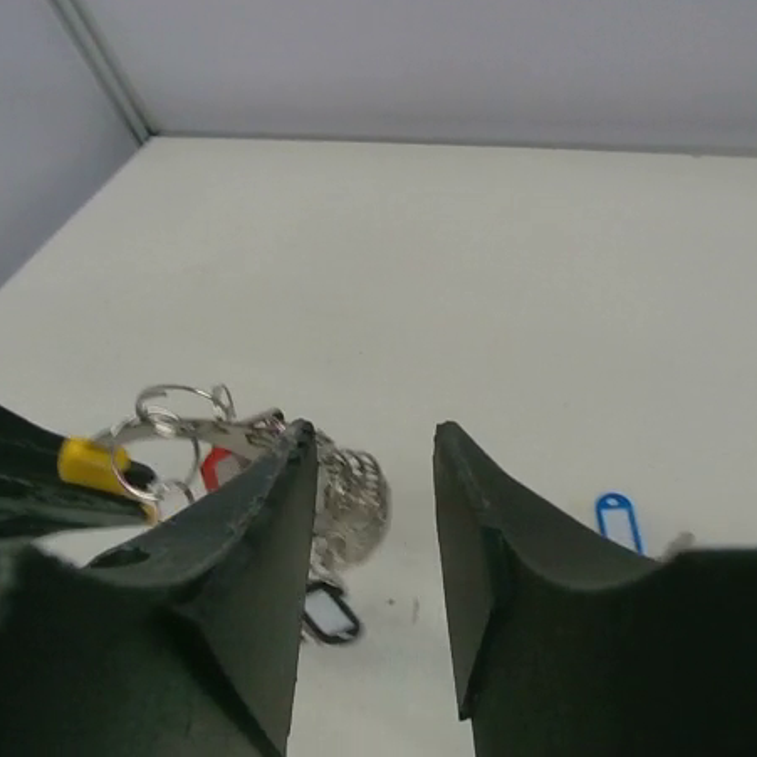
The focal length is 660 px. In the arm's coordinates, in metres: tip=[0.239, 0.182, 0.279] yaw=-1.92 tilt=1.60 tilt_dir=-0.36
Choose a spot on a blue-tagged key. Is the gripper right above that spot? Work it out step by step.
Blue-tagged key: pixel (616, 517)
Going straight down, the gripper lands at: (509, 713)
Offset right in the picture ≈ 0.078 m
Offset up in the picture ≈ 0.102 m
Picture right, in the arm's axes = (cos(yaw), sin(yaw)) = (cos(-1.92), sin(-1.92)) = (-0.342, -0.940)
Picture up, in the arm's axes = (-sin(yaw), cos(yaw)) = (0.940, -0.342)
Move = offset right × picture right + offset up × picture up = 0.078 × (-0.342, -0.940) + 0.102 × (0.940, -0.342) = (0.069, -0.108) m
New position = tip + move = (0.239, 0.182) + (0.069, -0.108) = (0.308, 0.074) m
Distance to move = √(0.069² + (-0.108)²) = 0.128 m
Lined up (within 0.02 m)? 0.128 ≥ 0.02, so no
